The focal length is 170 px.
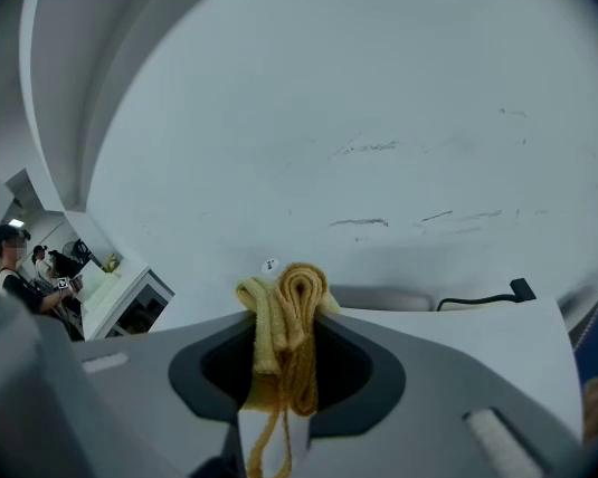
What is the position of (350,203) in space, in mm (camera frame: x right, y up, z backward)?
(69, 46, -217)

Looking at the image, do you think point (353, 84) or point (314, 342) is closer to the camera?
point (314, 342)

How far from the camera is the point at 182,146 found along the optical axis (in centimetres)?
22.6

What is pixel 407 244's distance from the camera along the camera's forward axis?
228 mm

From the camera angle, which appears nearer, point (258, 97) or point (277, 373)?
point (277, 373)

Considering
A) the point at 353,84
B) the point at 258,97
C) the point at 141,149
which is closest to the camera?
the point at 353,84

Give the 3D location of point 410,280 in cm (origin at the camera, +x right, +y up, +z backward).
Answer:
(20.1, -7.6, -27.1)

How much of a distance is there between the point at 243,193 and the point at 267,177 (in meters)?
0.06

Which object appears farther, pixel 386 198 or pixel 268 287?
pixel 386 198

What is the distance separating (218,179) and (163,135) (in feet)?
0.46

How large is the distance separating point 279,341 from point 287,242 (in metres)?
0.22

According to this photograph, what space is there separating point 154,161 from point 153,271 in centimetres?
94.8

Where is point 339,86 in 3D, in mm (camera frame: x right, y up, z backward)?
(42, 153, -132)

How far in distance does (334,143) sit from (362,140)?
0.03 meters

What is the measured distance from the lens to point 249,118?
0.18 meters

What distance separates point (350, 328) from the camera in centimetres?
8.3

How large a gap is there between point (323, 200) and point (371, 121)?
0.373ft

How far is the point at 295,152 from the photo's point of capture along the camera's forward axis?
19.2 cm

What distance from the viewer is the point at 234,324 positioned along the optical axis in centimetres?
8.4

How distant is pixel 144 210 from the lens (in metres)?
0.41

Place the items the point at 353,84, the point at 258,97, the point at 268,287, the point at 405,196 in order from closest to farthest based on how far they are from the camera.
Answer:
the point at 268,287 → the point at 353,84 → the point at 258,97 → the point at 405,196

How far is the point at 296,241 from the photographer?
0.29 m

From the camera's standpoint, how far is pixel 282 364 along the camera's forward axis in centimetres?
8.1
